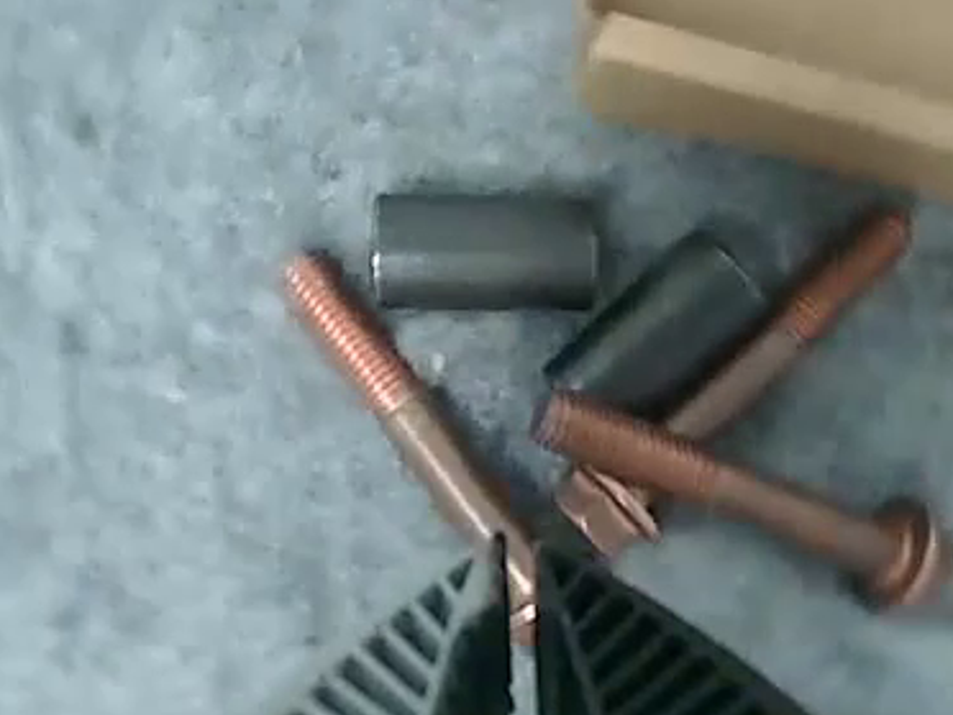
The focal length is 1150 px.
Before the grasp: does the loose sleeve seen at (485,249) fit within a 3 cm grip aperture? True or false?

True

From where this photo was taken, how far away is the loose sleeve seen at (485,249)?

About 17.5 cm.

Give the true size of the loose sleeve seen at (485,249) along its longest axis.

3.5 cm or so.

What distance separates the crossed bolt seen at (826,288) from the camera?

Looks like 18.5 cm.

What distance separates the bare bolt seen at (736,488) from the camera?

17.8 cm, roughly.

